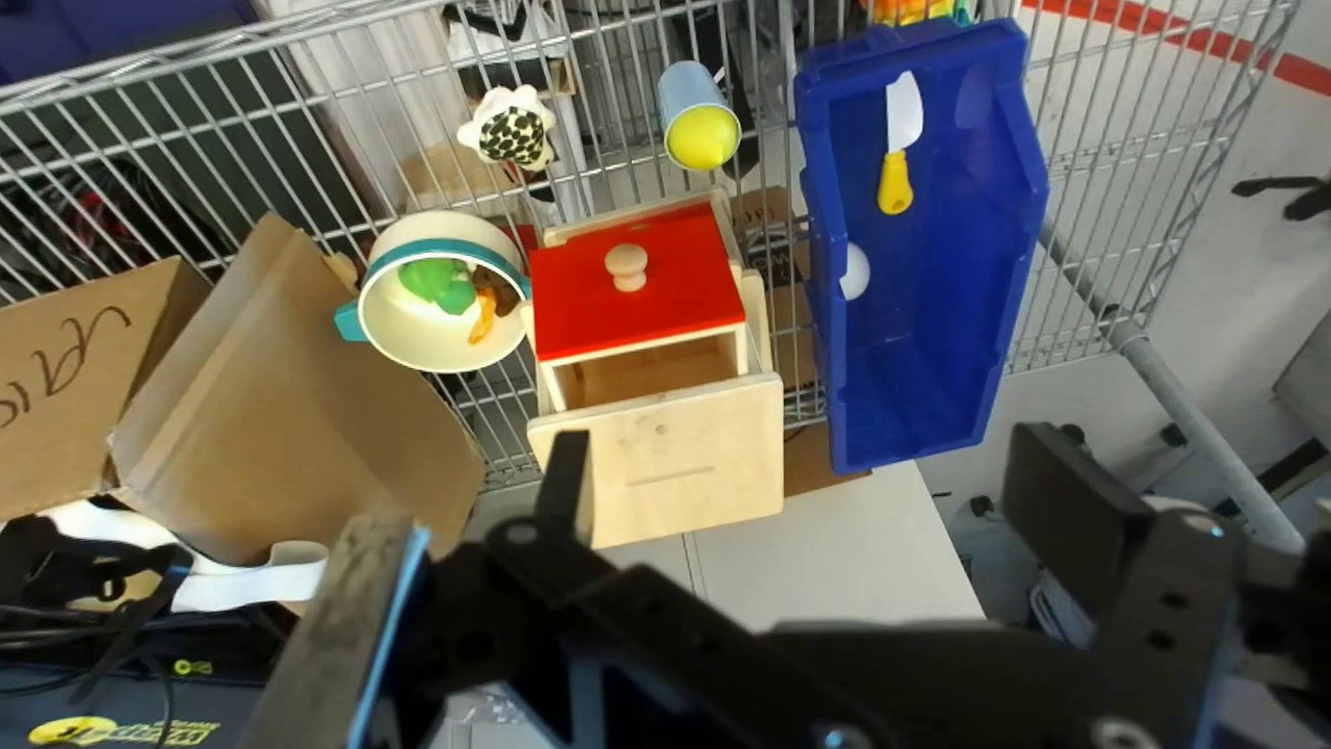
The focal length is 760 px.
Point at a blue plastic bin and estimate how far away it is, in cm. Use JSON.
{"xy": [912, 341], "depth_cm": 70.5}
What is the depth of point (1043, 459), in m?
0.15
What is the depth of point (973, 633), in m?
0.10
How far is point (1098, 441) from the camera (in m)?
2.35
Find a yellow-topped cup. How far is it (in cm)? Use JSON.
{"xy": [700, 123], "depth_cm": 46.9}
